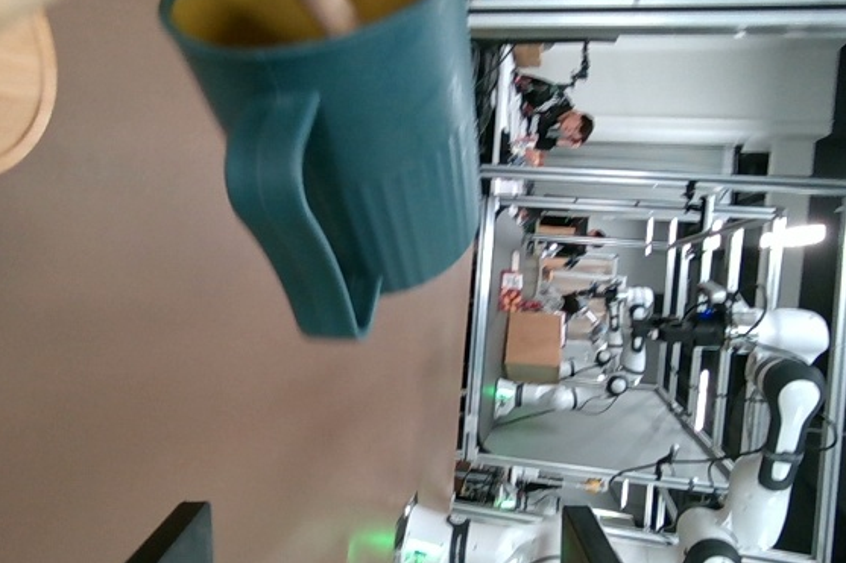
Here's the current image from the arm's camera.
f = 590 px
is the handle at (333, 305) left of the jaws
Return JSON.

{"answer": true}

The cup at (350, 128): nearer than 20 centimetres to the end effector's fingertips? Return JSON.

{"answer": true}

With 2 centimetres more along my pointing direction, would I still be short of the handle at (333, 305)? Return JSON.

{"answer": false}

